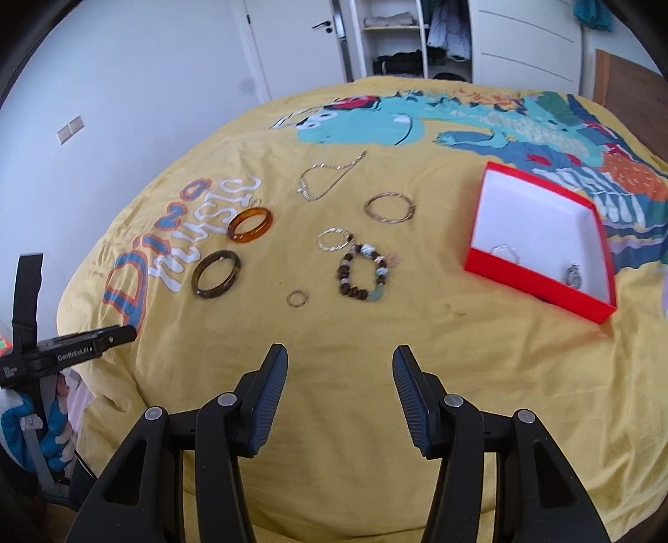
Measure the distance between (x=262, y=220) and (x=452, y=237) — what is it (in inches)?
10.70

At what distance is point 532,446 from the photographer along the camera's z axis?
1.85 inches

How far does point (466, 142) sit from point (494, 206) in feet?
0.739

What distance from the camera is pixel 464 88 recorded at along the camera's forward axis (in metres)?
0.776

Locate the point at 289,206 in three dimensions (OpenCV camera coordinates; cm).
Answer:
(-7.8, -12.1, 38.4)

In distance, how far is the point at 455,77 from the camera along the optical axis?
129.1 centimetres

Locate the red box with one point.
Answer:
(539,280)

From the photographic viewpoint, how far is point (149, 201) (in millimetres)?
555

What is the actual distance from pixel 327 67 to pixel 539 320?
216.5cm

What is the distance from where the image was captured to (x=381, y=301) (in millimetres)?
254

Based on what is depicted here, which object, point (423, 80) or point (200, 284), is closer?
point (200, 284)

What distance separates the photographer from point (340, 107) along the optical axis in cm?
68.9

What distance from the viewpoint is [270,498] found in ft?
0.508

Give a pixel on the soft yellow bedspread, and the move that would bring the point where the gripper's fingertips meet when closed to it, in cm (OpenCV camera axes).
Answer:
(376,334), offset (3.2, 0.9, 10.4)

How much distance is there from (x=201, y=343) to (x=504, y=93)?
1.319 metres

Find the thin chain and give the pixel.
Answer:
(326, 180)

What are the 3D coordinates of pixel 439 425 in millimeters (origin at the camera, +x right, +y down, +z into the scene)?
(30, 42, 65)

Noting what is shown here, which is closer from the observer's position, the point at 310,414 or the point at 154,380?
the point at 310,414

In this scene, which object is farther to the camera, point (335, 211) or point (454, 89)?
point (454, 89)

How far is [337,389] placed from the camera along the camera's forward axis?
0.682 ft
